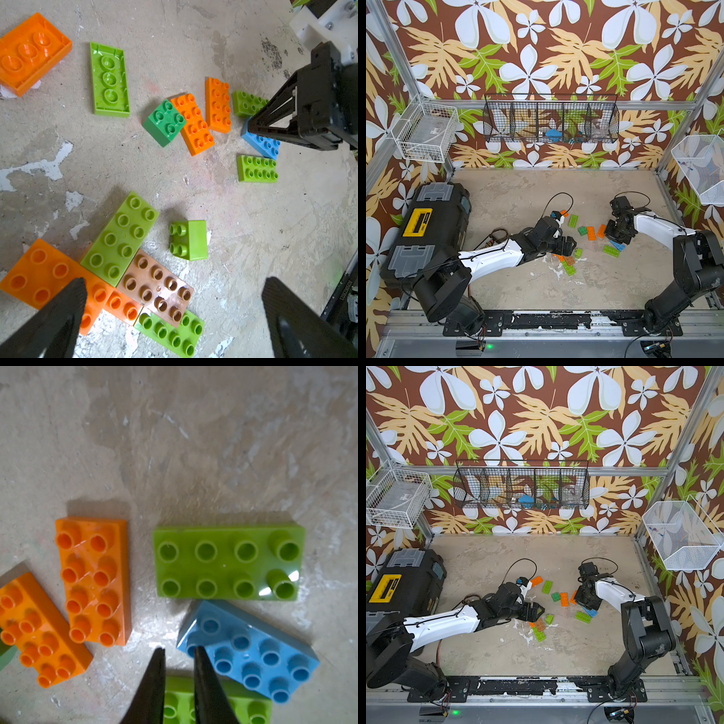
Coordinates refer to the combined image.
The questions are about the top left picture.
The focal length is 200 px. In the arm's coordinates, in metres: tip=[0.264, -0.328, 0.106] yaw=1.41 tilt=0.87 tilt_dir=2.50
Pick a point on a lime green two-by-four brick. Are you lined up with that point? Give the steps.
Lime green two-by-four brick: pixel (121, 238)
Spot straight below the gripper: (132, 267)
Error right in the image ≈ -0.010 m
Error up in the image ≈ 0.021 m
Image right, in the arm's axes = (cos(yaw), sin(yaw)) = (cos(1.41), sin(1.41)) = (0.160, 0.987)
Image up, in the arm's axes = (-sin(yaw), cos(yaw)) = (-0.987, 0.160)
Move = error right × image right + error up × image up = -0.010 × (0.160, 0.987) + 0.021 × (-0.987, 0.160) = (-0.022, -0.007) m
Goal = tip + move = (0.264, -0.328) + (-0.022, -0.007) = (0.242, -0.335) m
Length of the move = √((-0.022)² + (-0.007)²) = 0.023 m
Lined up (within 0.02 m)? 0.023 ≥ 0.02, so no
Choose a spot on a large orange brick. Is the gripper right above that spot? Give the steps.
Large orange brick: pixel (43, 273)
Spot straight below the gripper: (132, 267)
Error right in the image ≈ -0.060 m
Error up in the image ≈ 0.001 m
Image right, in the arm's axes = (cos(yaw), sin(yaw)) = (cos(1.41), sin(1.41)) = (0.160, 0.987)
Image up, in the arm's axes = (-sin(yaw), cos(yaw)) = (-0.987, 0.160)
Move = error right × image right + error up × image up = -0.060 × (0.160, 0.987) + 0.001 × (-0.987, 0.160) = (-0.011, -0.059) m
Goal = tip + move = (0.264, -0.328) + (-0.011, -0.059) = (0.253, -0.387) m
Length of the move = √((-0.011)² + (-0.059)²) = 0.060 m
Lined up (within 0.02 m)? 0.060 ≥ 0.02, so no
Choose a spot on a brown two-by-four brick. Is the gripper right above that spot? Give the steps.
Brown two-by-four brick: pixel (155, 287)
Spot straight below the gripper: (132, 267)
Error right in the image ≈ 0.020 m
Error up in the image ≈ -0.015 m
Image right, in the arm's axes = (cos(yaw), sin(yaw)) = (cos(1.41), sin(1.41)) = (0.160, 0.987)
Image up, in the arm's axes = (-sin(yaw), cos(yaw)) = (-0.987, 0.160)
Move = error right × image right + error up × image up = 0.020 × (0.160, 0.987) + (-0.015) × (-0.987, 0.160) = (0.018, 0.017) m
Goal = tip + move = (0.264, -0.328) + (0.018, 0.017) = (0.282, -0.311) m
Length of the move = √(0.018² + 0.017²) = 0.025 m
Lined up (within 0.02 m)? 0.025 ≥ 0.02, so no
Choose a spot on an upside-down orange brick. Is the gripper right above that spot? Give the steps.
Upside-down orange brick: pixel (22, 54)
Spot straight below the gripper: (132, 267)
Error right in the image ≈ -0.095 m
Error up in the image ≈ 0.151 m
Image right, in the arm's axes = (cos(yaw), sin(yaw)) = (cos(1.41), sin(1.41)) = (0.160, 0.987)
Image up, in the arm's axes = (-sin(yaw), cos(yaw)) = (-0.987, 0.160)
Move = error right × image right + error up × image up = -0.095 × (0.160, 0.987) + 0.151 × (-0.987, 0.160) = (-0.164, -0.070) m
Goal = tip + move = (0.264, -0.328) + (-0.164, -0.070) = (0.100, -0.398) m
Length of the move = √((-0.164)² + (-0.070)²) = 0.178 m
Lined up (within 0.02 m)? 0.178 ≥ 0.02, so no
